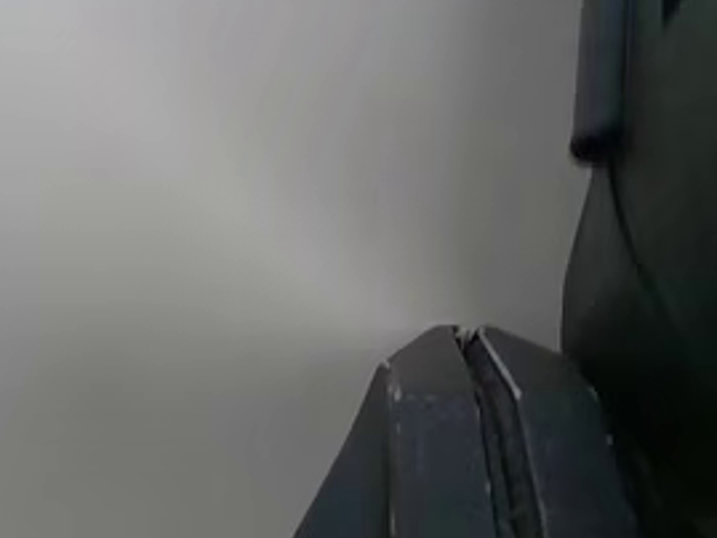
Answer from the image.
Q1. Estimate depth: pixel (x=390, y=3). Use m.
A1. 0.115 m.

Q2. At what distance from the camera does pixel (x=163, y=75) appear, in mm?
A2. 113 mm.

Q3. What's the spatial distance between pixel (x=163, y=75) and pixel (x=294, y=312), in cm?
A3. 3.0 cm.

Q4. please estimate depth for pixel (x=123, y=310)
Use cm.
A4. 10.4 cm.

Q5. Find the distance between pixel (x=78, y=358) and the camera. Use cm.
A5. 10.3 cm.

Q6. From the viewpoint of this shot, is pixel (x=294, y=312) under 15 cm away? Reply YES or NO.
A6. YES.

